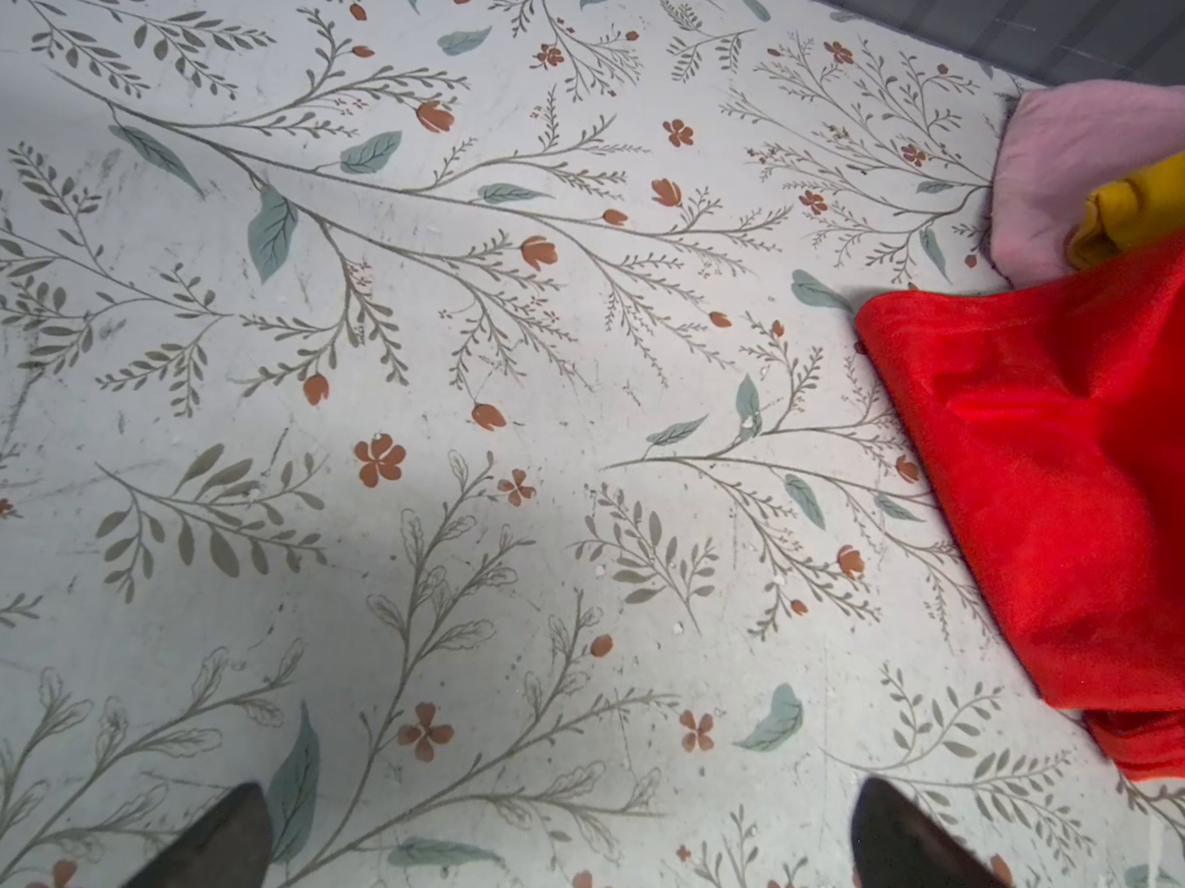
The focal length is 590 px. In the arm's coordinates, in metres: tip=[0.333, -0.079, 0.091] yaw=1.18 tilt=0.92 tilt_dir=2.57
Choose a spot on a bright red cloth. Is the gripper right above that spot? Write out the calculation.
Bright red cloth: at (1147, 416)
Spot straight below the gripper: (489, 799)
Error right in the picture ≈ 0.252 m
Error up in the picture ≈ 0.123 m
Picture right, in the arm's axes = (cos(yaw), sin(yaw)) = (cos(1.18), sin(1.18)) = (0.381, 0.925)
Picture up, in the arm's axes = (-sin(yaw), cos(yaw)) = (-0.925, 0.381)
Move = error right × picture right + error up × picture up = 0.252 × (0.381, 0.925) + 0.123 × (-0.925, 0.381) = (-0.018, 0.280) m
Target = tip + move = (0.333, -0.079) + (-0.018, 0.280) = (0.315, 0.201) m
Length of the move = √((-0.018)² + 0.280²) = 0.281 m
Lined up (within 0.02 m)? 0.281 ≥ 0.02, so no
